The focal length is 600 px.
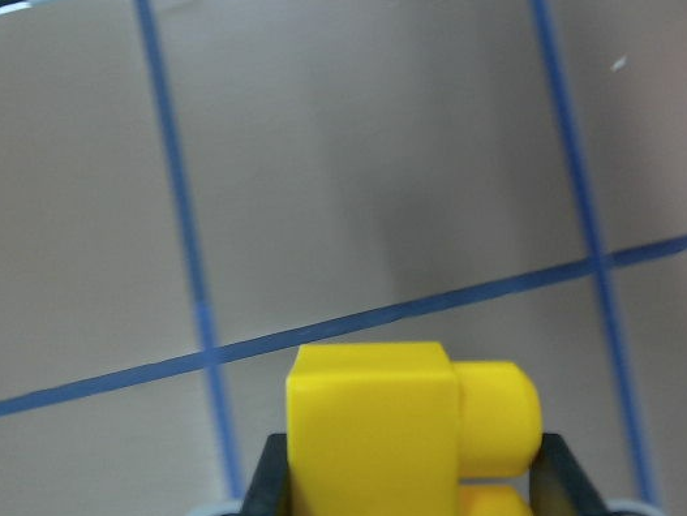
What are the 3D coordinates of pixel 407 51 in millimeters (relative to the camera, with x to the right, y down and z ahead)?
(40, -129, 372)

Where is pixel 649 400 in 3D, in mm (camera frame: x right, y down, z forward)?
(191, 89, 369)

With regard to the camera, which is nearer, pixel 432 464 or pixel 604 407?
pixel 432 464

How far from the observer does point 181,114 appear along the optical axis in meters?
0.36

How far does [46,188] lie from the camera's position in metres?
0.36

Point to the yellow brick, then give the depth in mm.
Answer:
(402,447), 136 mm

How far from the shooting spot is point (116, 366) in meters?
0.36

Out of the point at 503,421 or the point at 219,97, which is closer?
the point at 503,421

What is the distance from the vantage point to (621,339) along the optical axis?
369 millimetres

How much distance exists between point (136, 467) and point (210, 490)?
4.5 centimetres

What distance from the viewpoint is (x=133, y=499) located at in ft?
1.17

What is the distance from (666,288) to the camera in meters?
0.37

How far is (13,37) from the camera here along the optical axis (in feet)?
1.19

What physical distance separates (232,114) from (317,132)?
5.2 cm

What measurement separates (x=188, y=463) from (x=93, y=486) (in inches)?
2.14

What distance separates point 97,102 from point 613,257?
0.33m

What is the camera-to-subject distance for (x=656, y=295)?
37.1 centimetres
